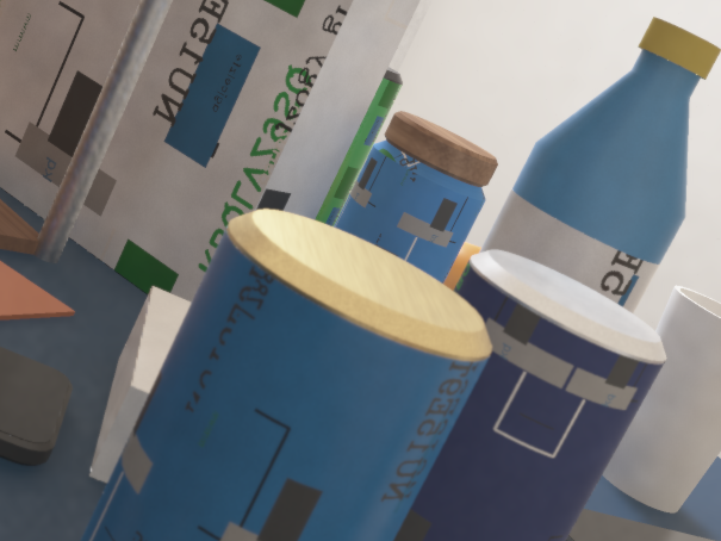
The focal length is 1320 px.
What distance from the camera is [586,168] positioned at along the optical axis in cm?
51.1

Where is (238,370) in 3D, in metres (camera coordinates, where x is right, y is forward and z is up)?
(-0.025, 0.276, -0.021)

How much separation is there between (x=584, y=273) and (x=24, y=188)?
0.306 metres

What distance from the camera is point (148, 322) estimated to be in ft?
1.578

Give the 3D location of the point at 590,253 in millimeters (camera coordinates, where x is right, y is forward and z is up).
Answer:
(89, 513, 7)

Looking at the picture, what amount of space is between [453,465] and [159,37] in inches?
12.88

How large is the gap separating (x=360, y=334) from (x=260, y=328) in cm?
2.1

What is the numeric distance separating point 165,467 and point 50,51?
430mm

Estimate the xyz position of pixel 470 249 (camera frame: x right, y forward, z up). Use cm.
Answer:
(6.2, 74.6, 1.2)

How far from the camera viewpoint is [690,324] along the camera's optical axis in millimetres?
669

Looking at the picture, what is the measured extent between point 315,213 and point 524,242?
5.78 inches

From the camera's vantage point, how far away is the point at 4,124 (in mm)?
684

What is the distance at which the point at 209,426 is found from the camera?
0.279 meters

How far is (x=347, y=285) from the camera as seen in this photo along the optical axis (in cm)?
27.4

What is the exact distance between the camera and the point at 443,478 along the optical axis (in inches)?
15.06

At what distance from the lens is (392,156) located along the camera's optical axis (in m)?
0.622

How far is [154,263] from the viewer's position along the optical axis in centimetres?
62.8

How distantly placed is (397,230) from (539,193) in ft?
0.366
